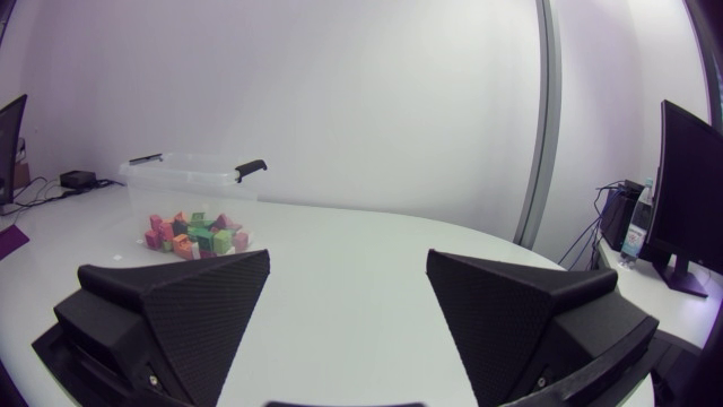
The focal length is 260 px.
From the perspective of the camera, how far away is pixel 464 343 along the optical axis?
0.068 meters

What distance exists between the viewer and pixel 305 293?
382 millimetres

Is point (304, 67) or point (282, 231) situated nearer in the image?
point (282, 231)

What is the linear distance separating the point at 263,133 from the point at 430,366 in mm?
741

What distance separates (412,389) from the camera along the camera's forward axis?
0.217 m

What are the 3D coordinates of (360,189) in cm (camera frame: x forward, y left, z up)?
(81.4, -3.0, 0.3)

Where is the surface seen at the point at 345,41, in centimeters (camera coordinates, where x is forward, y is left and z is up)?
(68.8, 1.9, 45.3)

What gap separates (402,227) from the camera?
0.697 metres

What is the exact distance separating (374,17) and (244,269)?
0.821m

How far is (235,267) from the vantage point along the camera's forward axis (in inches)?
2.91

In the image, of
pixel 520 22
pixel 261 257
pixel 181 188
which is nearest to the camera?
pixel 261 257

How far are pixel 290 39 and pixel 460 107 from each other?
1.904 feet

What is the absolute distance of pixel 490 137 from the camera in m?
0.780

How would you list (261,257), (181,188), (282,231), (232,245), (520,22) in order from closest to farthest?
(261,257), (181,188), (232,245), (282,231), (520,22)

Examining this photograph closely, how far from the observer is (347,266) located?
47.7 centimetres

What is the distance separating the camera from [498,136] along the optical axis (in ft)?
2.555

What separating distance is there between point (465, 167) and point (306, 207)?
540mm

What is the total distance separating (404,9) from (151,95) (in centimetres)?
93.7

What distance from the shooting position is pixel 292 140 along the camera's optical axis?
0.767 metres

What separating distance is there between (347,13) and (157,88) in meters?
0.717

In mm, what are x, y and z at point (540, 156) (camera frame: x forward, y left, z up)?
(569, -525, 94)

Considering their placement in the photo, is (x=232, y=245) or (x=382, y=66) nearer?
(x=232, y=245)

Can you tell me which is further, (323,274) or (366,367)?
(323,274)
